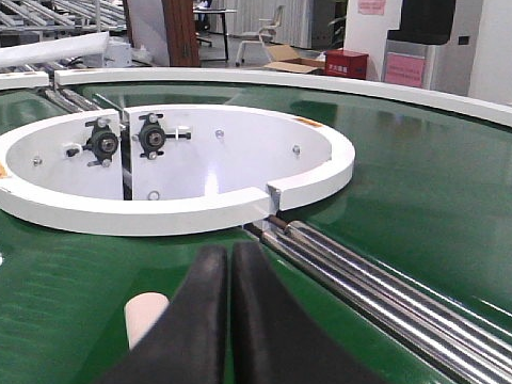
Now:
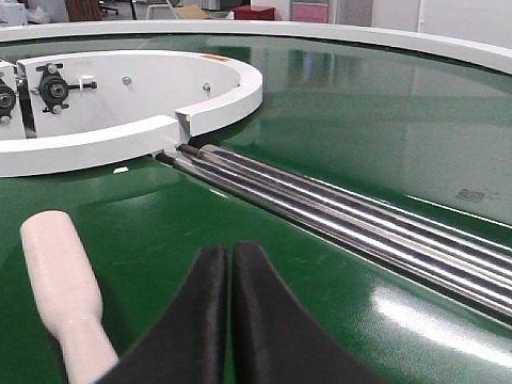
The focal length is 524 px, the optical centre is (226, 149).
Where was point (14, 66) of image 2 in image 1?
[120, 114]
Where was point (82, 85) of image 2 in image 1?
[178, 135]
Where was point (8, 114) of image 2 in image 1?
[109, 158]
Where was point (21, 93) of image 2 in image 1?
[123, 137]
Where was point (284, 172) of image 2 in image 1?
[371, 263]
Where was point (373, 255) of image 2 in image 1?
[463, 378]
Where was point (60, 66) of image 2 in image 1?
[160, 116]
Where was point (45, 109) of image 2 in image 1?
[142, 154]
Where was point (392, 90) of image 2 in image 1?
[490, 175]
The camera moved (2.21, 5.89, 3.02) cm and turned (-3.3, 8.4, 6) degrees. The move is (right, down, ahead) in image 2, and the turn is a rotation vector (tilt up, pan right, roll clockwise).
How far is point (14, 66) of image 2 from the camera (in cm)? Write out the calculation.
Same point in image 1: (120, 114)
Lens distortion: small
With the camera's turn undone = (120, 114) rotated by (3.3, -8.4, -6) degrees = (31, 97)
Shift in y = 97 - 66 = 31 px
Pixels from centre = 97 - 149 = -52 px
Depth = (focal length * move down - pixels from centre * move ahead) / shift = (524 * 5.89 - (-52) * 3.02) / 31 = (3086.36 - (-157.04)) / 31 = 3243.4 / 31 = 104.6 cm
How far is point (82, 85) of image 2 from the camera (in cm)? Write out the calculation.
Same point in image 1: (178, 135)
Lens distortion: small
With the camera's turn undone = (178, 135) rotated by (3.3, -8.4, -6) degrees = (96, 113)
Shift in y = 113 - 85 = 28 px
Pixels from centre = 113 - 149 = -36 px
Depth = (focal length * move down - pixels from centre * move ahead) / shift = (524 * 5.89 - (-36) * 3.02) / 28 = (3086.36 - (-108.72)) / 28 = 3195.08 / 28 = 114.1 cm
